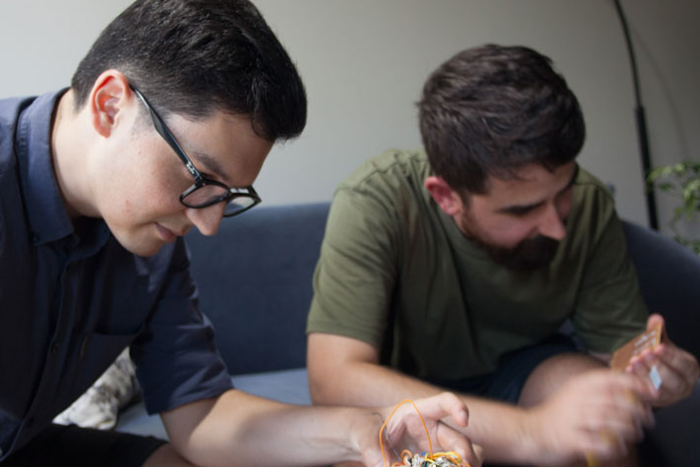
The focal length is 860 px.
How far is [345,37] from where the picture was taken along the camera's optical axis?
2.72 m

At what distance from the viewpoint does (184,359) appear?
131cm

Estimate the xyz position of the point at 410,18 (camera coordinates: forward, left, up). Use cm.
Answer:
(281, -19, 71)

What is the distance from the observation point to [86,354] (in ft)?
4.12

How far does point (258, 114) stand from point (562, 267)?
99cm

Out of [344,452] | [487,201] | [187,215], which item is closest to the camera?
[187,215]

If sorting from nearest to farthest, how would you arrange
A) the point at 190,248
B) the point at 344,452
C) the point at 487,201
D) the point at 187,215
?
1. the point at 187,215
2. the point at 344,452
3. the point at 487,201
4. the point at 190,248

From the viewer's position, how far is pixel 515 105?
1.50 m

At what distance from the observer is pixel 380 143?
279 centimetres

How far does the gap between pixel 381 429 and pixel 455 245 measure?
2.08ft

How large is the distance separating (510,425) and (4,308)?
30.3 inches

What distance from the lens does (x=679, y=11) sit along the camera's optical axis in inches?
130

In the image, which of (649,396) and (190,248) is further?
(190,248)

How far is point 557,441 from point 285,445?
0.40 m

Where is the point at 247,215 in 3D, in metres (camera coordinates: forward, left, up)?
(2.27, 0.28, 0.05)

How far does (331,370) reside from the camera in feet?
4.92

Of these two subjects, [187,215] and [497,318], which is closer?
[187,215]

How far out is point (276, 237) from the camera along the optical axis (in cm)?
231

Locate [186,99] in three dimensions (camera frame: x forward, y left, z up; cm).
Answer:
(99, 19, 16)

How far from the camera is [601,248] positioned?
1.85 meters

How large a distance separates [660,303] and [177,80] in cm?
170

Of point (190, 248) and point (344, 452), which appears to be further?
point (190, 248)

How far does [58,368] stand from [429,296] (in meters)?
0.78
